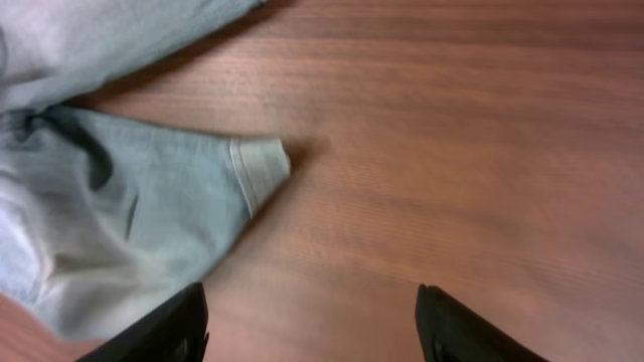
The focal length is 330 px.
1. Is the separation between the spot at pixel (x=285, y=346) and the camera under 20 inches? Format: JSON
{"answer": true}
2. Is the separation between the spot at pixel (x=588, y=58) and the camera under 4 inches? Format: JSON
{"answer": false}
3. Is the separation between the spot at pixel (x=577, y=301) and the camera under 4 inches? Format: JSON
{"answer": false}
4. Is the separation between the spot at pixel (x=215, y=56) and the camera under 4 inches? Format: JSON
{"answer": false}
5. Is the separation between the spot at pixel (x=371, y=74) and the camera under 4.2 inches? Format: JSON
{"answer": false}
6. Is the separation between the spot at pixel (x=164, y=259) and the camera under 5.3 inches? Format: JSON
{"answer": false}
